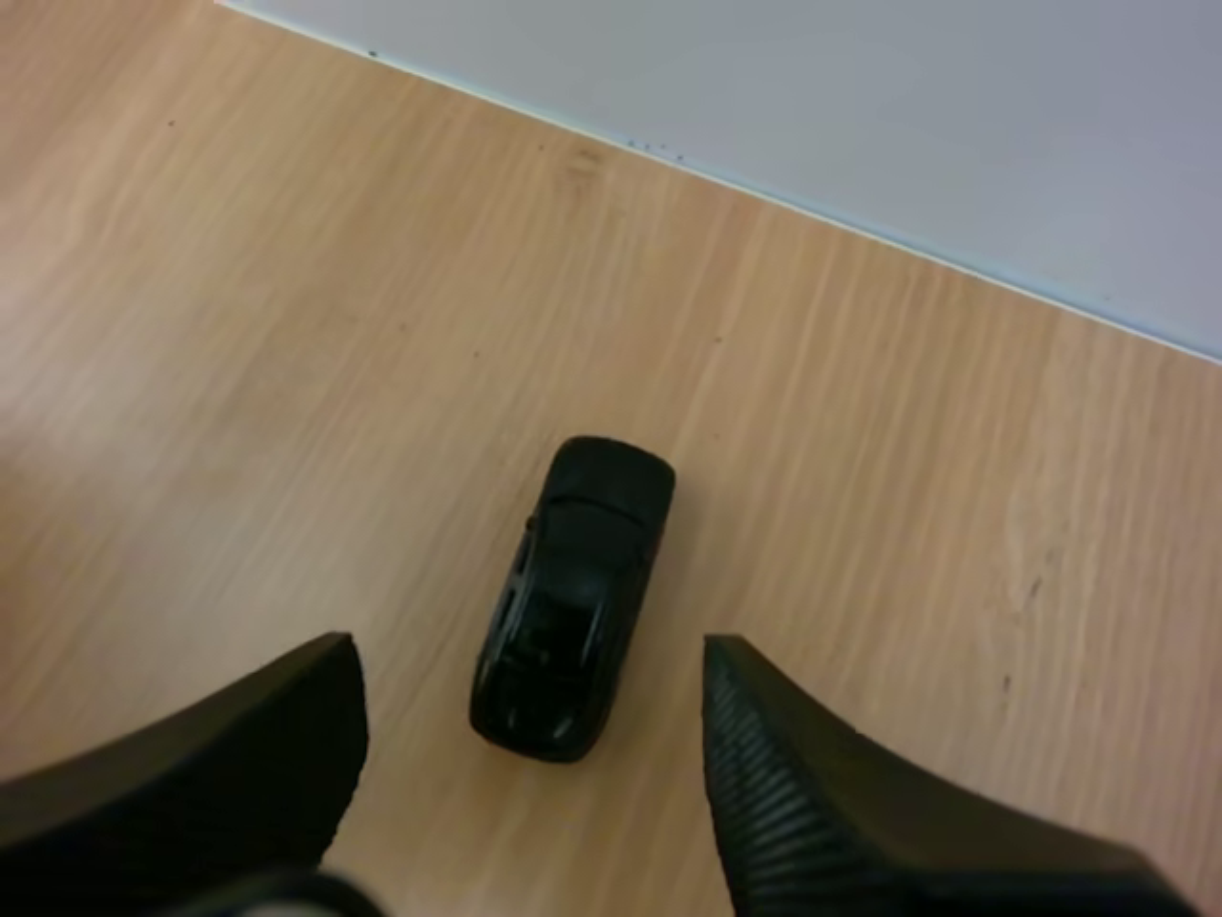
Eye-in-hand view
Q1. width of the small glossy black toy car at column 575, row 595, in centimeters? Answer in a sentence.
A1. The small glossy black toy car at column 575, row 595 has a width of 2.7 centimeters.

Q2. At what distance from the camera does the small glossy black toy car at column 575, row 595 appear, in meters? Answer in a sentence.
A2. From the viewpoint of this photo, the small glossy black toy car at column 575, row 595 is 0.145 meters away.

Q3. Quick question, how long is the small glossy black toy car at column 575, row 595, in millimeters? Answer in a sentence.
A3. Along its longest axis, the small glossy black toy car at column 575, row 595 measures 66 millimeters.

